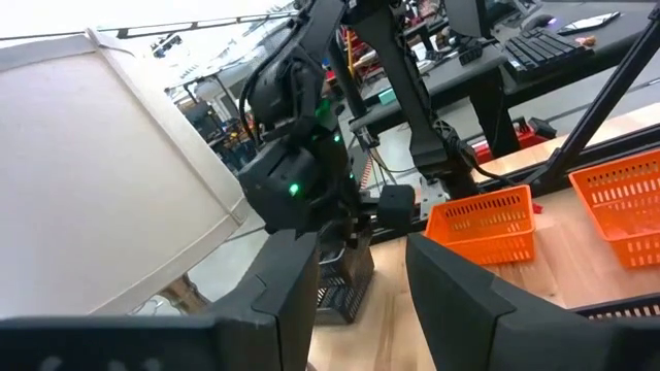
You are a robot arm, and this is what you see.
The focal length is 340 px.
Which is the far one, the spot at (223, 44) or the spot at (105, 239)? The spot at (223, 44)
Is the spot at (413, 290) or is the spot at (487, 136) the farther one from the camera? The spot at (487, 136)
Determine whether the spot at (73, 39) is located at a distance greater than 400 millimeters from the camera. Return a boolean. False
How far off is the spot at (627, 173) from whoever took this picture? 435 millimeters
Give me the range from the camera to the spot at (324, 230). 362 millimeters
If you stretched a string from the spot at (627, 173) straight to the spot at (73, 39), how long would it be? 626 millimeters
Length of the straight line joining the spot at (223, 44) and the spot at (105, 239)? 5387 millimeters
